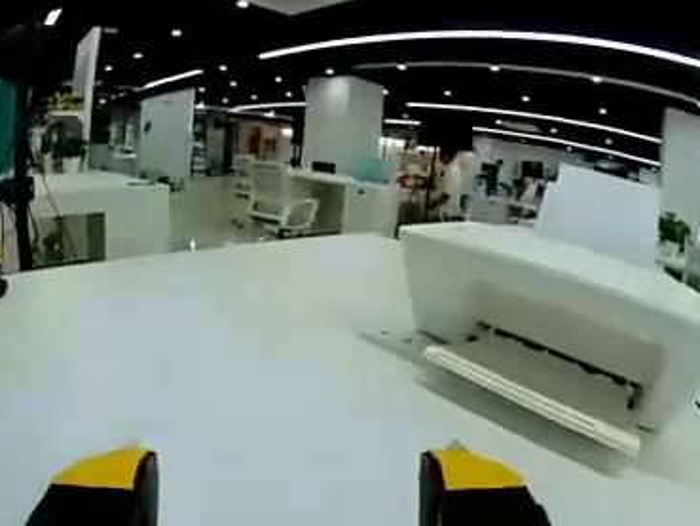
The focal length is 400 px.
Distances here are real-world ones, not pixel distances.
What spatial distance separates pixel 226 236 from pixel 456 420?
13.713 feet

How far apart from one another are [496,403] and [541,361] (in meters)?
0.108

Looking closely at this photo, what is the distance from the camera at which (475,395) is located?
40.0cm

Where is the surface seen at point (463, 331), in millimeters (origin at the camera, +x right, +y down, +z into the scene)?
(149, 86, 497)

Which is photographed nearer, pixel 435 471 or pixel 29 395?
pixel 435 471

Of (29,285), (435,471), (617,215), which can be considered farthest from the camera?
(617,215)

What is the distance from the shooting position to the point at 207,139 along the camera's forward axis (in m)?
4.867

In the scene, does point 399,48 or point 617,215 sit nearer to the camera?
point 617,215

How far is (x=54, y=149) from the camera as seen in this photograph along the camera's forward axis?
2449 mm

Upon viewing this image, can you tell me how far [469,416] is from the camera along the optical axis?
360 millimetres

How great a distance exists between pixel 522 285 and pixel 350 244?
0.673 m

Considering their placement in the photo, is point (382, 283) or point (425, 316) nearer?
point (425, 316)

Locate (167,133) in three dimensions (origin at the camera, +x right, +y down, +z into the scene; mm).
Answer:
(-1232, -911, 2451)

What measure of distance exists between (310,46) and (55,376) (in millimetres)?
5198

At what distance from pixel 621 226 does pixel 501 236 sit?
9.92 inches

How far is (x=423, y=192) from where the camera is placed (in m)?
4.015

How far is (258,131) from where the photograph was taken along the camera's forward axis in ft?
16.809

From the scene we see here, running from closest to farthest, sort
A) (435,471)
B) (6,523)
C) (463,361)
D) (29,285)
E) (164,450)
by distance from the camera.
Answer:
(435,471) < (6,523) < (164,450) < (463,361) < (29,285)

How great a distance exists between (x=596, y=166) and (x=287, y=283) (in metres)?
5.871

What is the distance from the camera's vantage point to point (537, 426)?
350mm

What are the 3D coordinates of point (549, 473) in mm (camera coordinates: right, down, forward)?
(180, 177, 280)

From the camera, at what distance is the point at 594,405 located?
0.371 m

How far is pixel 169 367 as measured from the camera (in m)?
0.363
